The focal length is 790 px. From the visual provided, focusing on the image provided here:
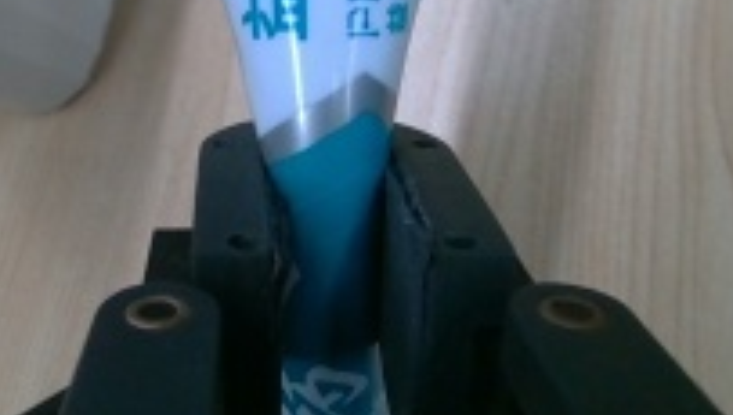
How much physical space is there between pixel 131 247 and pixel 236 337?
0.15m

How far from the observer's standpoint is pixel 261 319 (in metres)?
0.08

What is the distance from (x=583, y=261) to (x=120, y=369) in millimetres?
150

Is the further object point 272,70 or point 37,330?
point 37,330

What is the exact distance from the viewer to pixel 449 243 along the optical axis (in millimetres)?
82

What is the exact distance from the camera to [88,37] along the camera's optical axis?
211 mm

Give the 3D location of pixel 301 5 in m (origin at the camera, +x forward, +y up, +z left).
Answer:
(0.085, 0.022, 0.007)

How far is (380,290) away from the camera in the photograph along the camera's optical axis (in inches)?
3.89

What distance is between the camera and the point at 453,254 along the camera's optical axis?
0.08 m

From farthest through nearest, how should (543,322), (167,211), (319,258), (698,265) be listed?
(167,211)
(698,265)
(319,258)
(543,322)

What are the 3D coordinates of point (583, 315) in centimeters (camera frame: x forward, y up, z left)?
(7.7, -1.0, -1.9)

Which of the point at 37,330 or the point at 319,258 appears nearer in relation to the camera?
the point at 319,258

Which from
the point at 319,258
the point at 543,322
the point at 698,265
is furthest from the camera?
the point at 698,265

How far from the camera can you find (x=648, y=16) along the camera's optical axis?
0.20m

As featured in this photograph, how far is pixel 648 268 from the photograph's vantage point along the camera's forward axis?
0.19 meters

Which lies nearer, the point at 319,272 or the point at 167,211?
the point at 319,272

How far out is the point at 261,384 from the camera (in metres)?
0.08

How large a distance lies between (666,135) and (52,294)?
168mm

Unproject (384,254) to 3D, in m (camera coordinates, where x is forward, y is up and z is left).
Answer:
(0.097, -0.006, -0.002)

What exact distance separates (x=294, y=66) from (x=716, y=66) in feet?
0.45

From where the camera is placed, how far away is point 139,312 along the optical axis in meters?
0.07

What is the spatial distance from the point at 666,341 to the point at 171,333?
0.15 meters

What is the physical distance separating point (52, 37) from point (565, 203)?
0.14m
